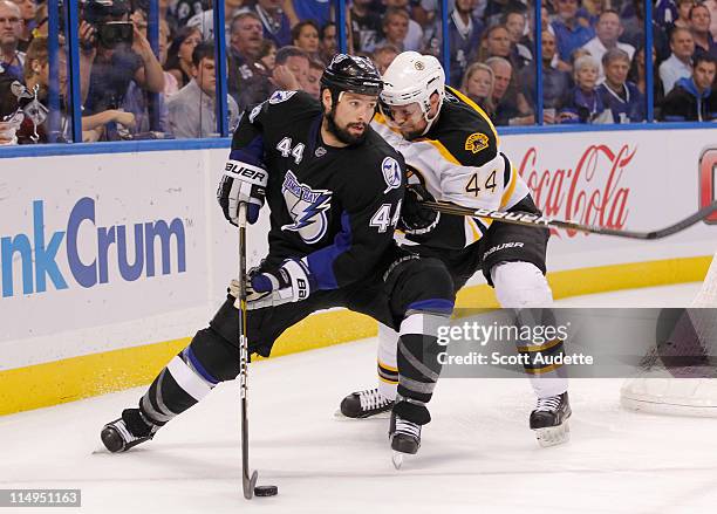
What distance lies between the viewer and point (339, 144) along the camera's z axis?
615 centimetres

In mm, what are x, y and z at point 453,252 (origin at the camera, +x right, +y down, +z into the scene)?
(288, -14, 7056)

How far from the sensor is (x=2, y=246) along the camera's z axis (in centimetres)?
753

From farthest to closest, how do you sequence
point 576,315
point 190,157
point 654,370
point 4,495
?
1. point 576,315
2. point 190,157
3. point 654,370
4. point 4,495

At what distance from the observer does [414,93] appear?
6.44 m

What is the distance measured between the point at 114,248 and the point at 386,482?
2.57 meters

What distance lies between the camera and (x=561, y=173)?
12.1m

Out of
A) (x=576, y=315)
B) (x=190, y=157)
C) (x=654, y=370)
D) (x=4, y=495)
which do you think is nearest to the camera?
(x=4, y=495)

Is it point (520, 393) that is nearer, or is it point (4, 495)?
point (4, 495)

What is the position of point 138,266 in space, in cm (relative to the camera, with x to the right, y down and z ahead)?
(-80, 3, 847)

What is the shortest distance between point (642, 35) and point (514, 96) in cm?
155

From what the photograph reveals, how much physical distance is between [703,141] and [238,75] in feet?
13.7

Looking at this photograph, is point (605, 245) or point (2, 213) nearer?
point (2, 213)

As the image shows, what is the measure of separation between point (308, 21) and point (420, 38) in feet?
3.96

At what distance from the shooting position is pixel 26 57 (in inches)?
318

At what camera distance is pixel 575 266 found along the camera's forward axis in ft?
40.4

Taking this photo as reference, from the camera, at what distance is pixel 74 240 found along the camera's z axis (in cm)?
799

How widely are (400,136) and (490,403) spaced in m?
1.35

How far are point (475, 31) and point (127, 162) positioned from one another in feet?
12.7

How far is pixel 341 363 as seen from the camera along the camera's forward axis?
30.6 feet

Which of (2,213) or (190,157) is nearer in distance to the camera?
(2,213)

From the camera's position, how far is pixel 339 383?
8625 mm

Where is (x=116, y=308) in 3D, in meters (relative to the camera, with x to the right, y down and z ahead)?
(-0.86, 0.18, 8.34)
